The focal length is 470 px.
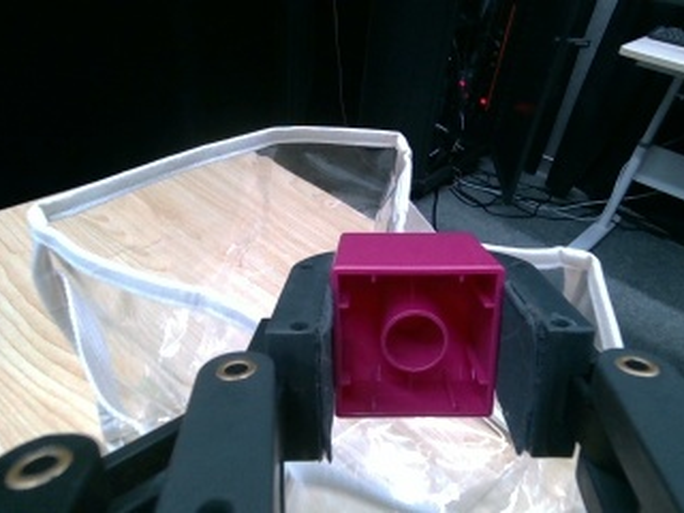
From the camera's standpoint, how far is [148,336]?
21.5 cm

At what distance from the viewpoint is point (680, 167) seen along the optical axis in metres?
1.59

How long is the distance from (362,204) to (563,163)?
6.250 feet

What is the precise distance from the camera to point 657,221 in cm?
187.3

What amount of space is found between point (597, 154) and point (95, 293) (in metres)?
2.10

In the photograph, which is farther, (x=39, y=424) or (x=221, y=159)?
(x=39, y=424)

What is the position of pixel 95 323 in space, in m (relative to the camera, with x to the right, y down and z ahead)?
(-0.112, 0.031, 0.218)

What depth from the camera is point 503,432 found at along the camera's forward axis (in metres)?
0.37

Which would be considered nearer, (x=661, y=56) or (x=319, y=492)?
(x=319, y=492)

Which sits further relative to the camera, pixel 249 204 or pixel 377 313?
pixel 249 204

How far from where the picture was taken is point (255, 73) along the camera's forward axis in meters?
1.54

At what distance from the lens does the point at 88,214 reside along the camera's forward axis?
24.9 centimetres

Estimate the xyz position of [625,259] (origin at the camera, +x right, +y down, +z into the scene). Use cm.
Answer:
(109.3, 1.2, 172.0)

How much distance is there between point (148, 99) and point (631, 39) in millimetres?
1623

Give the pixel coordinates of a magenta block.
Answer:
(417, 323)

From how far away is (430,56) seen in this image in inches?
57.72

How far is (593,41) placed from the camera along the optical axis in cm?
168.3

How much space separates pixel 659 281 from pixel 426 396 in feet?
6.34
